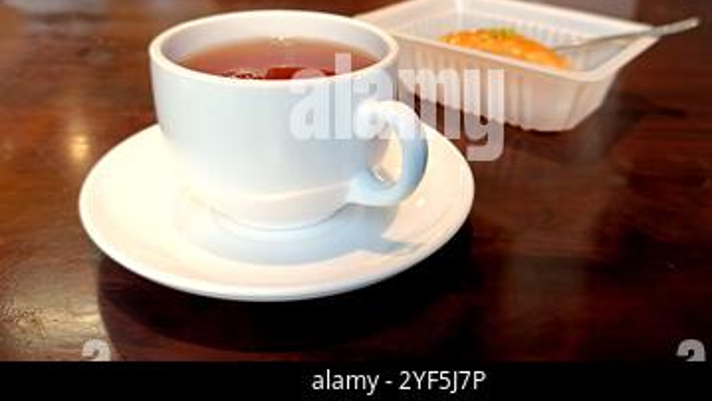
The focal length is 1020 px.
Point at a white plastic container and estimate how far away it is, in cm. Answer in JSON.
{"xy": [520, 78], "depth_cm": 52.2}
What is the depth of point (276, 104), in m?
0.36
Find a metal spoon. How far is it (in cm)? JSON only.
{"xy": [635, 34], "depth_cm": 57.5}
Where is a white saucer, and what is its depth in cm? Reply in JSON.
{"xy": [262, 257], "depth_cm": 38.2}
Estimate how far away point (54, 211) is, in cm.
43.8
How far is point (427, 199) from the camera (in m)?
0.42
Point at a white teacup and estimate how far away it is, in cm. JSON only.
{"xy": [268, 114], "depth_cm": 36.3}
